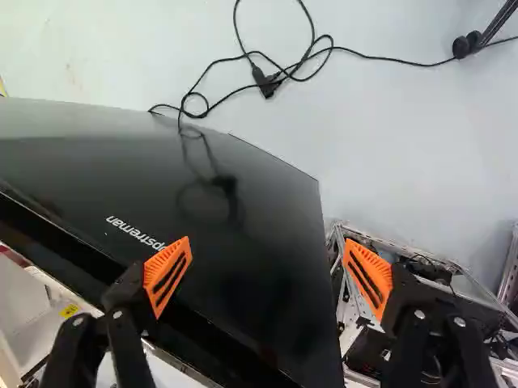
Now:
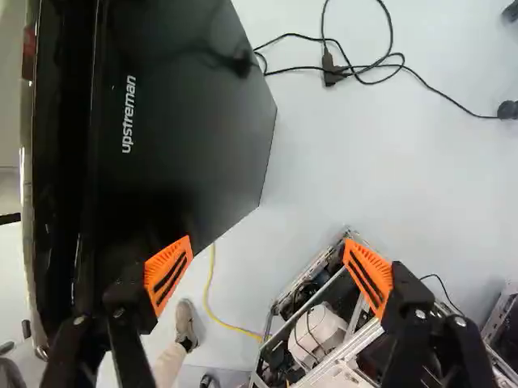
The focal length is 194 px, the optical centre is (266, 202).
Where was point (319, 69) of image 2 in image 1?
[253, 86]
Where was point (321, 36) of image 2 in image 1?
[243, 52]
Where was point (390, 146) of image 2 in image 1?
[350, 131]
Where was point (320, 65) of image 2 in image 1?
[252, 81]
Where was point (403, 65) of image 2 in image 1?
[333, 46]
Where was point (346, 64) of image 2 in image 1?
[277, 69]
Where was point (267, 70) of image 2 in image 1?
[209, 105]
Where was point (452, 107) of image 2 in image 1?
[399, 67]
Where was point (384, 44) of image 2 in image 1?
[307, 33]
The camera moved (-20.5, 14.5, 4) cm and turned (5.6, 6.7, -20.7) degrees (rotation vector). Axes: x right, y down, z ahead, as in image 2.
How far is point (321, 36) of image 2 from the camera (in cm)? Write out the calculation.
Same point in image 1: (243, 52)
Lens distortion: small
Without the rotation = (243, 52) rotated by (-5.6, -6.7, 20.7) degrees = (271, 77)
Disparity in x = 271 − 321 = -50 px
Pixels from centre = 271 − 266 = 5 px
Depth = (focal length × move right − pixels from centre × move ahead) / disparity = (194 × (-20.5) − 5 × 4) / (-50) = (-3977 − 20) / (-50) = -3997 / (-50) = 79.9 cm
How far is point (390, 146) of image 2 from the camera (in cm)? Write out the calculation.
Same point in image 1: (350, 131)
Lens distortion: small
Without the rotation = (350, 131) rotated by (-5.6, -6.7, 20.7) degrees = (338, 182)
Disparity in x = 338 − 390 = -52 px
Pixels from centre = 338 − 266 = 72 px
Depth = (focal length × move right − pixels from centre × move ahead) / disparity = (194 × (-20.5) − 72 × 4) / (-52) = (-3977 − 288) / (-52) = -4265 / (-52) = 82.0 cm
